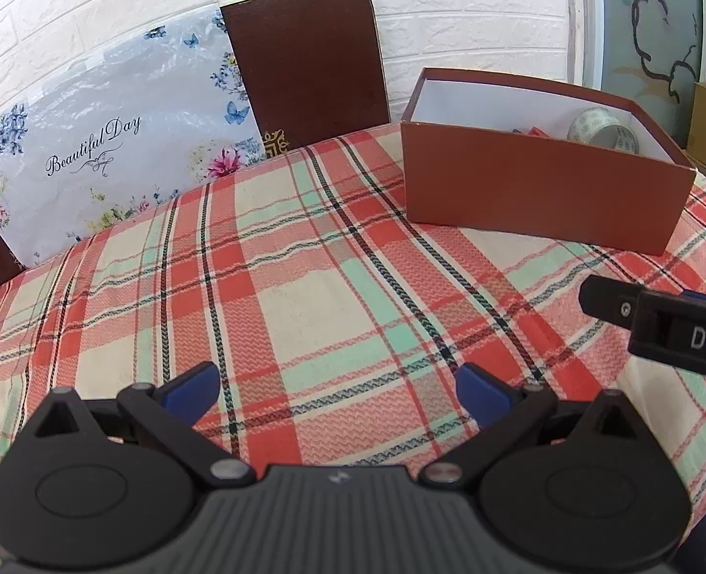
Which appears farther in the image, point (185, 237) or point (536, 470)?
point (185, 237)

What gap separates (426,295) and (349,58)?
0.369 m

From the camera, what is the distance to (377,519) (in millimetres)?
47

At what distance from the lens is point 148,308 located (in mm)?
303

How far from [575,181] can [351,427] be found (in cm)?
24.8

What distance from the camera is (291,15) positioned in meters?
0.372

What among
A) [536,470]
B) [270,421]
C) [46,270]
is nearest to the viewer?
[536,470]

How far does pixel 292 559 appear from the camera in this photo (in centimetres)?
3.8

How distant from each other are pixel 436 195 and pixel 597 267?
157mm

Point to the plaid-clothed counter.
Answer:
(297, 298)

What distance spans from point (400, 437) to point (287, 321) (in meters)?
0.124

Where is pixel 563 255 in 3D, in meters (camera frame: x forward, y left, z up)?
(0.278, -0.183, 0.027)

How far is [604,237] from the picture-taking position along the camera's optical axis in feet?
0.894

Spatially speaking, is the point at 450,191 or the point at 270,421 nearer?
the point at 270,421

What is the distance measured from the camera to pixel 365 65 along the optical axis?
0.450m

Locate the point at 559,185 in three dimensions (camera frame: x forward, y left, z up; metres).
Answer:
(0.252, -0.168, 0.081)

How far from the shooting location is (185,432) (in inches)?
2.72

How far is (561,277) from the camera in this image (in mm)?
263
